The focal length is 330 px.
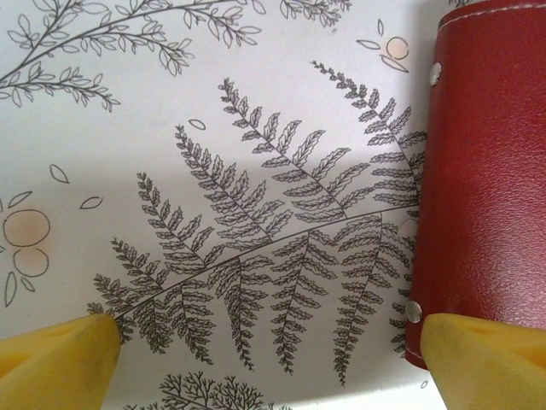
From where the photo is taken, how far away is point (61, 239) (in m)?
0.10

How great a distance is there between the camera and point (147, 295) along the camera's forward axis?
10.0 centimetres

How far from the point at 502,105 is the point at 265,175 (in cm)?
6.8

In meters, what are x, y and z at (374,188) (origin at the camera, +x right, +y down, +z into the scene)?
(0.032, -0.006, 0.107)

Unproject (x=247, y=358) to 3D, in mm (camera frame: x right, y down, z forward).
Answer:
(-9, 48, 104)

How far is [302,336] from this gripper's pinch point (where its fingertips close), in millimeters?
15

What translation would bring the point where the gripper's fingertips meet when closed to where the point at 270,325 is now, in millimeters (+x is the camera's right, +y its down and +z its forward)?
(-4, 3, 11)

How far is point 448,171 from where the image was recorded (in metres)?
0.09

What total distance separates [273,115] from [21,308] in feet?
0.31

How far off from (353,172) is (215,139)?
0.04 meters

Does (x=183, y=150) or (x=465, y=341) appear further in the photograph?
(x=183, y=150)

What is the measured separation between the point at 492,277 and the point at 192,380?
0.308 ft

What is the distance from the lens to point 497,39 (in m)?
0.09

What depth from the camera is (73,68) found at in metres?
0.10

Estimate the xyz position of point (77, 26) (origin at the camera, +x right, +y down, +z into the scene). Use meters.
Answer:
(-0.058, -0.052, 0.096)

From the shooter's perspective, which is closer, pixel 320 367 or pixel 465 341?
pixel 465 341

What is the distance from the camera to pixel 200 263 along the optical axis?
102mm

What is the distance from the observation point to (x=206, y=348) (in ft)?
0.34

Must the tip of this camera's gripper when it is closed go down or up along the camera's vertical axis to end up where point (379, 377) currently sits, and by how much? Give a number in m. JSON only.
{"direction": "down", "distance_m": 0.022}

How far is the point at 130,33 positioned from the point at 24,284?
80 millimetres

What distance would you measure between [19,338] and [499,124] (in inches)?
5.02

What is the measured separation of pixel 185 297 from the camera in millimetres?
101

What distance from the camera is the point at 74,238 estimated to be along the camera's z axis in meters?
0.10

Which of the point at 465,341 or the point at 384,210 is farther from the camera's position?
the point at 384,210

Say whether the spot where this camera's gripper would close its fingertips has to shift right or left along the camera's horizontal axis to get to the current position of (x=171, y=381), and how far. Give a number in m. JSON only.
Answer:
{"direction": "left", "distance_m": 0.034}
